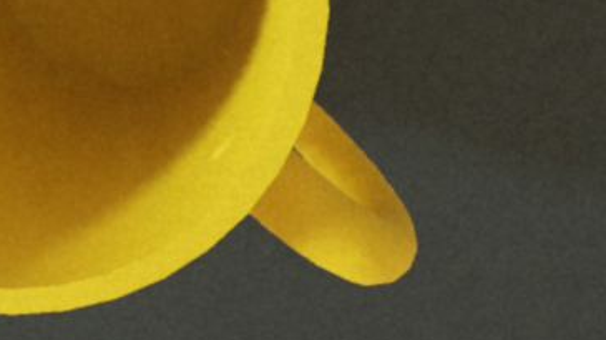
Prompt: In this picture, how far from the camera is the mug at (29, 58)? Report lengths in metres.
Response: ~0.160 m

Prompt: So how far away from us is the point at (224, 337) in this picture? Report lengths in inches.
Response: ~8.1 in

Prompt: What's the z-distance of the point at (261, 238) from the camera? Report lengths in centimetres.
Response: ~19.7 cm

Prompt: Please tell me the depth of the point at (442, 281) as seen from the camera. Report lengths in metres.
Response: ~0.205 m

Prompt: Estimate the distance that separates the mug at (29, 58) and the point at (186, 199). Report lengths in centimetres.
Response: ~9.0 cm

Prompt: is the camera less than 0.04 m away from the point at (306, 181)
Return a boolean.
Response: False

